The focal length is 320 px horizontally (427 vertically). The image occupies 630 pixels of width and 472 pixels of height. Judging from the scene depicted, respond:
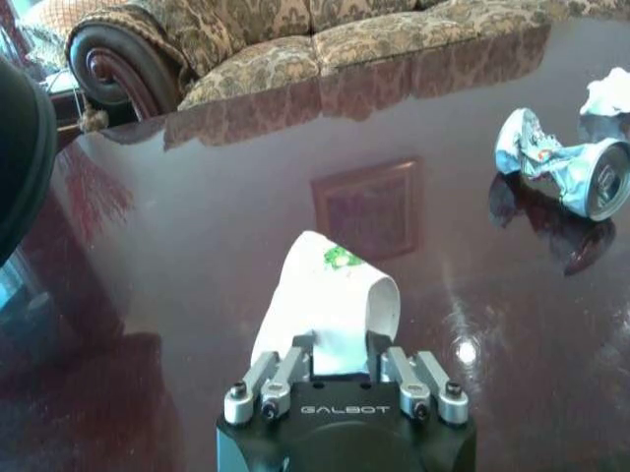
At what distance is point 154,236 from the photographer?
1.381 ft

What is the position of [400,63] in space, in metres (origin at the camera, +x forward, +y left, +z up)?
(0.771, -0.197, 0.321)

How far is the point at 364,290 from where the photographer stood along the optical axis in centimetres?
20.6

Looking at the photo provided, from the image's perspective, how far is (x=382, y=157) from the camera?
464mm

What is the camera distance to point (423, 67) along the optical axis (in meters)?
0.720

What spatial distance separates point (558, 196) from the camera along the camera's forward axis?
1.116ft

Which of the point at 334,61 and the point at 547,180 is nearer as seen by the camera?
the point at 547,180

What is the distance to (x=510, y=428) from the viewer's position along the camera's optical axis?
198mm

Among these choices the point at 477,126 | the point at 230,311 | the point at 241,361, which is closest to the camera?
the point at 241,361

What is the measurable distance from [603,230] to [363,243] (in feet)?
0.734

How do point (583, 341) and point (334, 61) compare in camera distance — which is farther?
point (334, 61)

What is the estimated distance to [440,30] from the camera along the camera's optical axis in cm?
115.3

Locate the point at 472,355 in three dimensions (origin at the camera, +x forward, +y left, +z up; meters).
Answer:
(0.236, -0.114, -0.064)

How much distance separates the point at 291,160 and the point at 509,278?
0.334 metres

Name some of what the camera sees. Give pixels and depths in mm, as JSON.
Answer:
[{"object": "can", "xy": [560, 167], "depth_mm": 315}]

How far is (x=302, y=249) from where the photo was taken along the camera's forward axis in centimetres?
24.8

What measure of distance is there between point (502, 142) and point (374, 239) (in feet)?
0.563

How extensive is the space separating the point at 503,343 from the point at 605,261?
0.124 m
